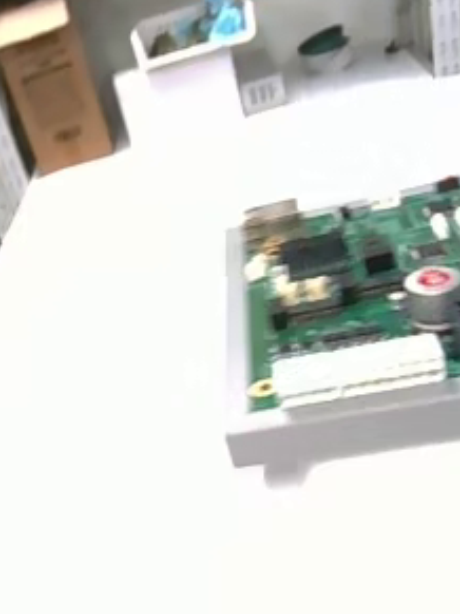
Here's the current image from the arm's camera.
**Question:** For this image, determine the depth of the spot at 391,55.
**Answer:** 104.8in

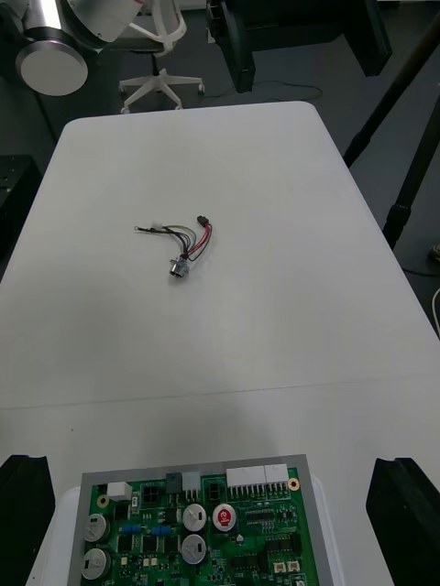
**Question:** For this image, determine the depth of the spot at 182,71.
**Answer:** 122.0in

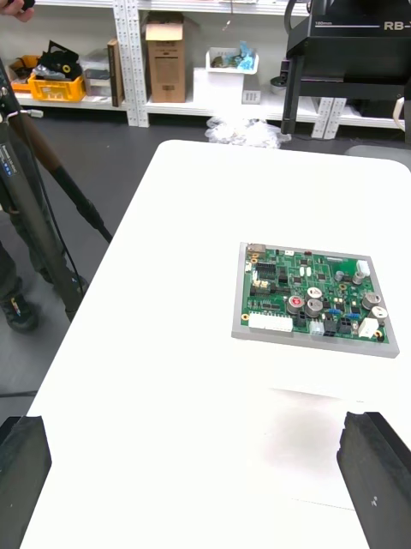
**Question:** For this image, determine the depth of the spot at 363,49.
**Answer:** 10.8in

